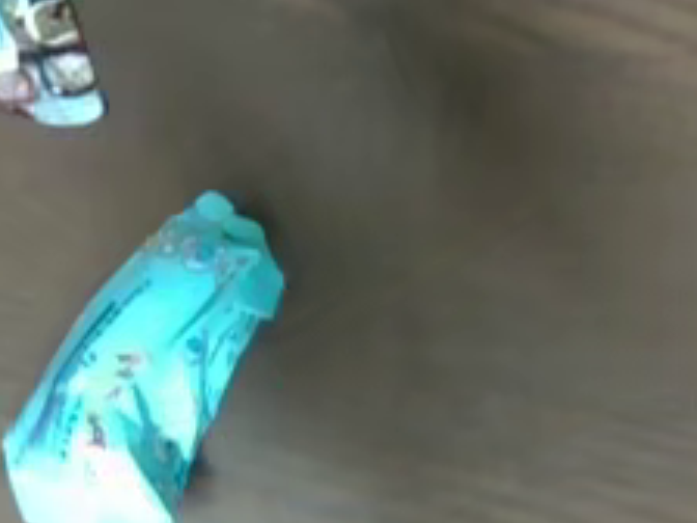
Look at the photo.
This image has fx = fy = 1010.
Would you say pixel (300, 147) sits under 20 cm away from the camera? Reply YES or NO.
NO
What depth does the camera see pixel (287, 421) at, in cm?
Roughly 34.4 cm from the viewpoint.
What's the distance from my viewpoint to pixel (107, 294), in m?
About 0.316 m from the camera.
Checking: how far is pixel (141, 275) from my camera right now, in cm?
About 31.1 cm.
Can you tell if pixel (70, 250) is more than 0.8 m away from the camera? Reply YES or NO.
NO
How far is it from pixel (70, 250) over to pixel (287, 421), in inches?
3.8 in or so.
